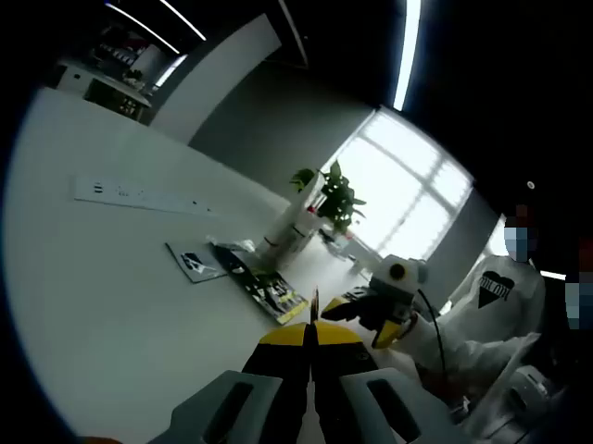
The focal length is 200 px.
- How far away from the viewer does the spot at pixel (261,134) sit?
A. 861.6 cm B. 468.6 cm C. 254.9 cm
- C
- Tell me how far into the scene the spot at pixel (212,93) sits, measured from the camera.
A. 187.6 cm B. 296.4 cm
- A
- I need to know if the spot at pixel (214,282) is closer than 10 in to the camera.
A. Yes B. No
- A
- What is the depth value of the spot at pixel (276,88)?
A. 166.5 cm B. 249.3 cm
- B
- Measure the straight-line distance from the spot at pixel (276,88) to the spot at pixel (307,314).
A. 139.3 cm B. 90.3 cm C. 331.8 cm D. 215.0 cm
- C
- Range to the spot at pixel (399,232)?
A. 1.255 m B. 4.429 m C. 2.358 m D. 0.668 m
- C
